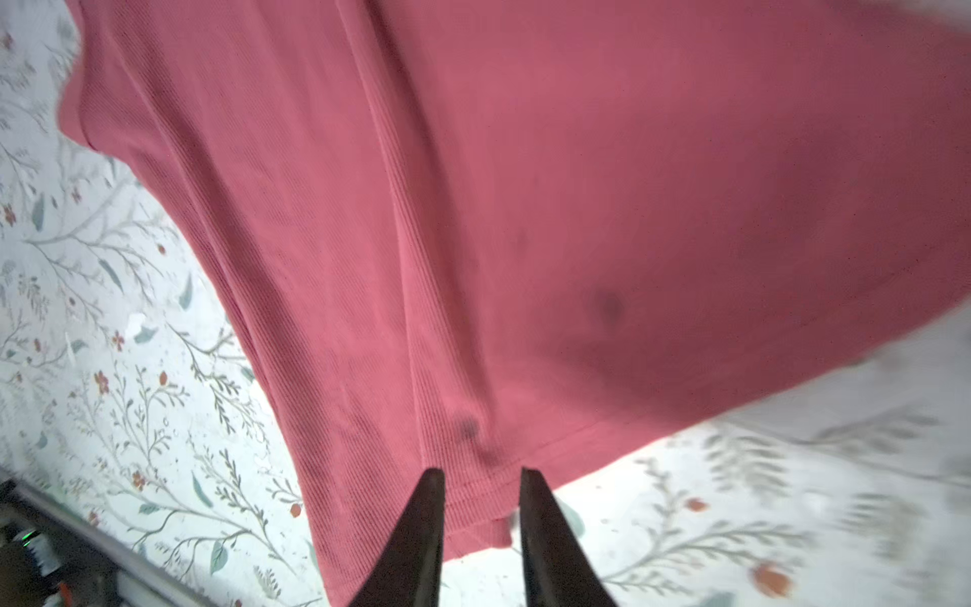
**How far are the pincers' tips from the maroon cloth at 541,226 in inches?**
3.5 in

